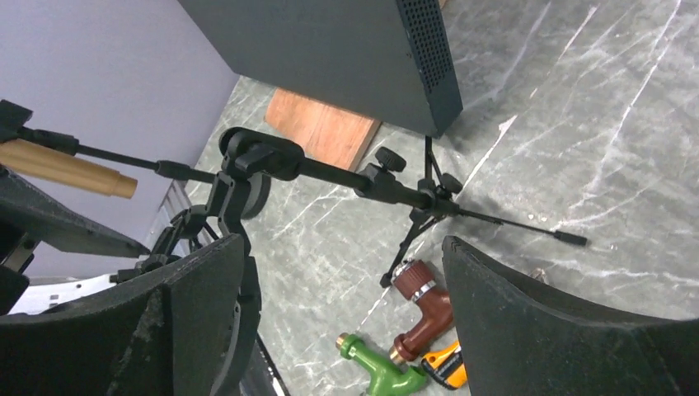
Let me know the depth of the spot at pixel (468, 187). Round it. Write numbers in words.
Fourteen inches

How far away does the spot at pixel (671, 150) sit from the point where this was shot? Round it. Write numbers in words.
Ten inches

Depth of the spot at pixel (557, 193) from the viewer? Round it. Write numbers in words.
Twelve inches

